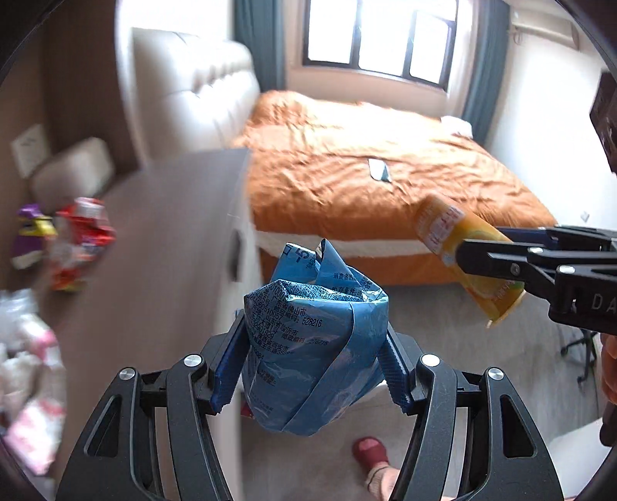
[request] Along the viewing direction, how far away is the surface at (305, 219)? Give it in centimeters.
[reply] Roughly 70.8 cm from the viewpoint.
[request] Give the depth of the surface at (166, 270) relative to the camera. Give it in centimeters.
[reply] I'd estimate 18.0 cm.
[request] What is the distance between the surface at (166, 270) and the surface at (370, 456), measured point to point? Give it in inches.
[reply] Estimated: 33.8 in.
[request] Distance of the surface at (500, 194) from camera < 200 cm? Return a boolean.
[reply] true
